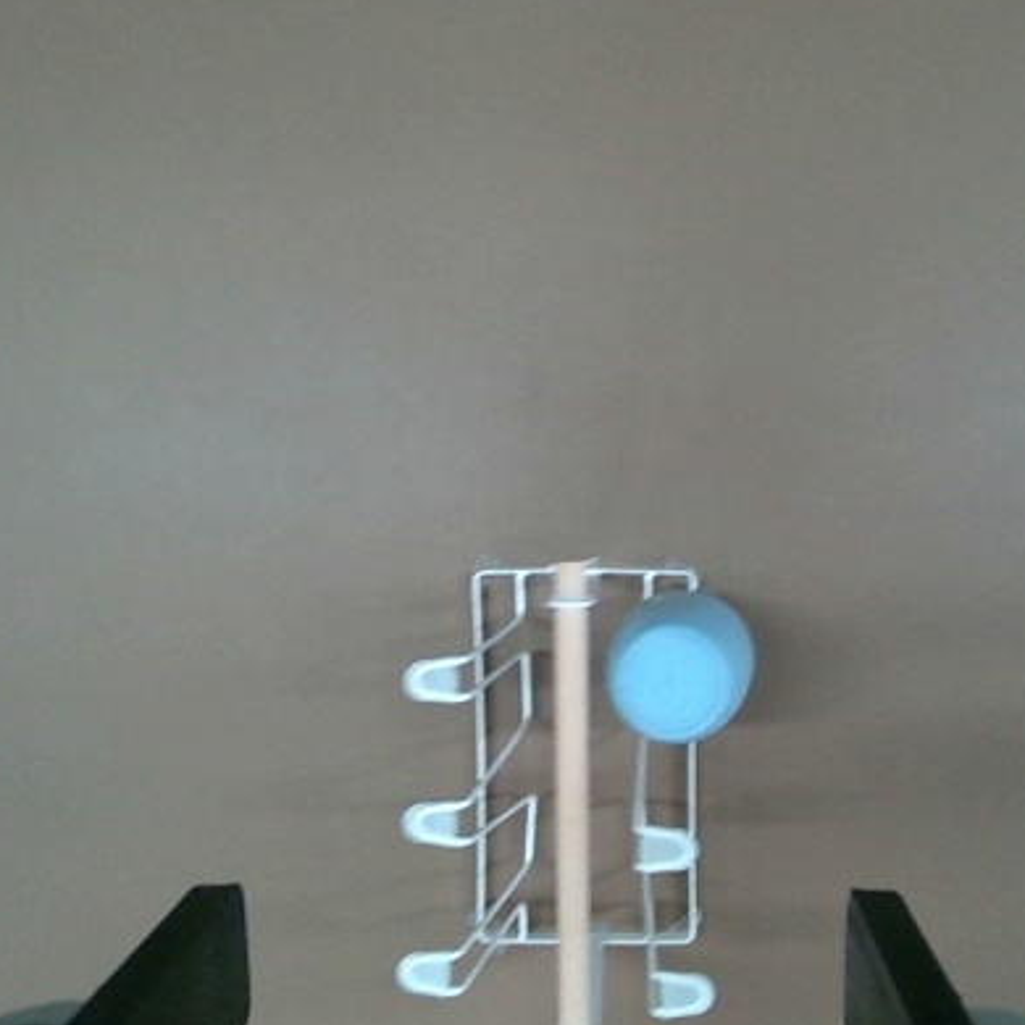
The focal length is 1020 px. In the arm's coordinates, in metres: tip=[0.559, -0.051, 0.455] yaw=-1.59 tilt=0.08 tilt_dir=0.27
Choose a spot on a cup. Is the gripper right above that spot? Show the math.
Cup: pixel (679, 668)
Going straight down, the gripper lands at: (612, 658)
Gap right in the image ≈ 0.035 m
Gap up in the image ≈ 0.012 m
Image right, in the arm's axes = (cos(yaw), sin(yaw)) = (cos(-1.59), sin(-1.59)) = (-0.019, -1.000)
Image up, in the arm's axes = (-sin(yaw), cos(yaw)) = (1.000, -0.019)
Move = gap right · image right + gap up · image up = 0.035 · (-0.019, -1.000) + 0.012 · (1.000, -0.019) = (0.011, -0.035) m
Goal = tip + move = (0.559, -0.051) + (0.011, -0.035) = (0.570, -0.086) m
Distance to move = √(0.011² + (-0.035)²) = 0.037 m
Lined up (within 0.02 m)? 0.037 ≥ 0.02, so no
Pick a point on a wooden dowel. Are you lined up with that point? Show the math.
Wooden dowel: pixel (571, 821)
Going straight down, the gripper lands at: (612, 658)
Gap right in the image ≈ -0.014 m
Gap up in the image ≈ -0.053 m
Image right, in the arm's axes = (cos(yaw), sin(yaw)) = (cos(-1.59), sin(-1.59)) = (-0.019, -1.000)
Image up, in the arm's axes = (-sin(yaw), cos(yaw)) = (1.000, -0.019)
Move = gap right · image right + gap up · image up = -0.014 · (-0.019, -1.000) + (-0.053) · (1.000, -0.019) = (-0.053, 0.015) m
Goal = tip + move = (0.559, -0.051) + (-0.053, 0.015) = (0.506, -0.036) m
Distance to move = √((-0.053)² + 0.015²) = 0.055 m
Lined up (within 0.02 m)? 0.055 ≥ 0.02, so no
